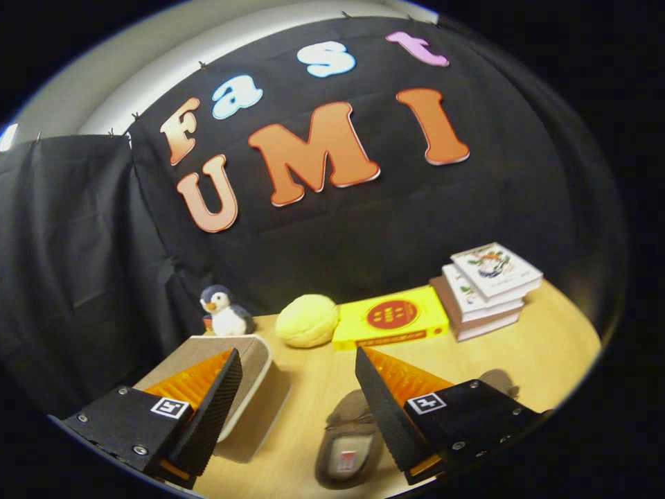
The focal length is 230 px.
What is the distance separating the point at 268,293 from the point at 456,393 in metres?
0.85

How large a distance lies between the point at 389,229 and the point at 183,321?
3.413 ft

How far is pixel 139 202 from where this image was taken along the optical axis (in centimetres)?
84.5

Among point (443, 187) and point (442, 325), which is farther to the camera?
point (443, 187)

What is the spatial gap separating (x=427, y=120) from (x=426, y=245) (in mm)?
463

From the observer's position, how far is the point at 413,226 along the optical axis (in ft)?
2.22

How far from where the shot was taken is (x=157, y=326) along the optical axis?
787mm

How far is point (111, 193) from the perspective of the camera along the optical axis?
71.4cm

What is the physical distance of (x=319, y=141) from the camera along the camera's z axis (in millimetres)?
637

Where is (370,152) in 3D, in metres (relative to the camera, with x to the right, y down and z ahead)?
(0.126, -0.337, 0.628)

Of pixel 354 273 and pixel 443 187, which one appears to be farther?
pixel 354 273

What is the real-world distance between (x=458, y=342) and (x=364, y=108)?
761 millimetres

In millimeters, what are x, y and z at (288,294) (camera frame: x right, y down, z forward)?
(-165, 198, 835)

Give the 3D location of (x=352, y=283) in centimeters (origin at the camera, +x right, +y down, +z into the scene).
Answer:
(6.9, 13.3, 76.7)

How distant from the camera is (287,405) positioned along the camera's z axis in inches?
12.88

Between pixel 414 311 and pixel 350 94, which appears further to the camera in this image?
pixel 350 94

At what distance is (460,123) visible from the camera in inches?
21.34

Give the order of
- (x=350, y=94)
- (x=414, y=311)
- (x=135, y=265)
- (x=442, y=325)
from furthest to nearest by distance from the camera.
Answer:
(x=135, y=265) → (x=350, y=94) → (x=414, y=311) → (x=442, y=325)

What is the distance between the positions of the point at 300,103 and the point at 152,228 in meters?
0.95

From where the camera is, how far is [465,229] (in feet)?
2.11

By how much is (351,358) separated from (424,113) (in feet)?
2.68

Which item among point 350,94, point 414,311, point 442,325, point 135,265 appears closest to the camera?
point 442,325

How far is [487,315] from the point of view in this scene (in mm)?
373
